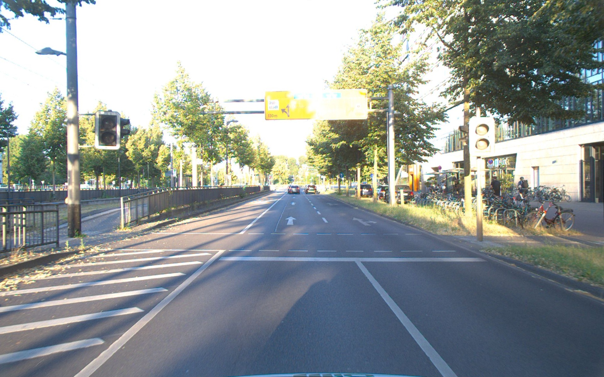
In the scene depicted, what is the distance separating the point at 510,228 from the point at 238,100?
19794 mm

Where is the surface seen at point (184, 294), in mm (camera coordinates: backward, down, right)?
(-7062, 1450, -1708)

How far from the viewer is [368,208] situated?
30768mm

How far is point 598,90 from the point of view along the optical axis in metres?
16.3

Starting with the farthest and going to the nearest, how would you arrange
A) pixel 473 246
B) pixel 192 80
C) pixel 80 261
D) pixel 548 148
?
pixel 548 148, pixel 192 80, pixel 473 246, pixel 80 261

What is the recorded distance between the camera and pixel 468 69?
17.0 m

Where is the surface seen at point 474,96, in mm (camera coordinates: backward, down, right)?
(-17529, -2912, 5781)

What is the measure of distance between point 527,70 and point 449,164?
4774 cm

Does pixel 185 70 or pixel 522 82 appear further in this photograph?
pixel 185 70

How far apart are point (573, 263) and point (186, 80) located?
73.1 feet

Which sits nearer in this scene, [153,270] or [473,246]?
[153,270]

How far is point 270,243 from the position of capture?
1300 centimetres

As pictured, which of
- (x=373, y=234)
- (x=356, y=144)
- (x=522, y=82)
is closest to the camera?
(x=373, y=234)

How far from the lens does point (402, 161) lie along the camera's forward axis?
39.1 metres

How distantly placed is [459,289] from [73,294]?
5518 millimetres

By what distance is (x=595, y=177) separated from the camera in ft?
107

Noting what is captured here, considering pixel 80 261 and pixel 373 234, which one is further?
pixel 373 234

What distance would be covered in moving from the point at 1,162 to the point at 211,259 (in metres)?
46.5

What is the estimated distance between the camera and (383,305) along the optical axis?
6510mm

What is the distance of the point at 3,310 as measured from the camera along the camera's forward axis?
6.09 metres

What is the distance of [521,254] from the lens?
10076 millimetres

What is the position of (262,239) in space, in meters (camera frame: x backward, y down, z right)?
(-13.84, 1.42, -1.22)

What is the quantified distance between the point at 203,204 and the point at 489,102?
17067mm
